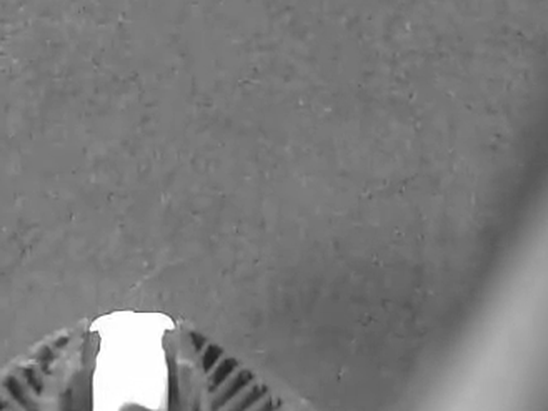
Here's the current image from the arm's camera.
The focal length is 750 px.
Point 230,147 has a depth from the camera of 20.3 cm.
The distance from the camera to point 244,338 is 19.3 cm.
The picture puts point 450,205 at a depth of 20.8 cm.
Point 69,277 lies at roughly 19.0 cm from the camera.
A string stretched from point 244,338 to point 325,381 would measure 2.3 cm.
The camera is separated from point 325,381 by 19.4 cm.
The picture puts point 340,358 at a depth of 19.6 cm.
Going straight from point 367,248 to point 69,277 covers 7.8 cm.
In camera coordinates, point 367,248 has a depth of 20.3 cm.
